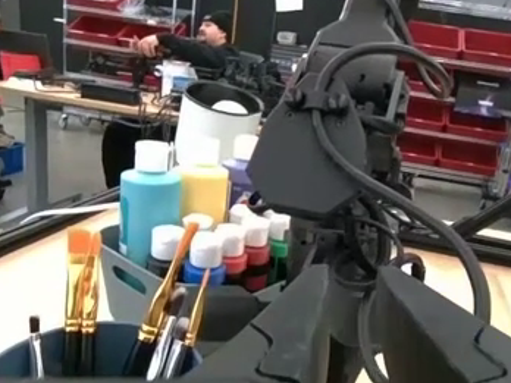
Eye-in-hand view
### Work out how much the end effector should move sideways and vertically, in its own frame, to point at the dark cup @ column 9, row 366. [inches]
Left: 5 inches, down: 3 inches.

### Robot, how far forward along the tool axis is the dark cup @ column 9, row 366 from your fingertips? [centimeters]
About 6 centimeters.

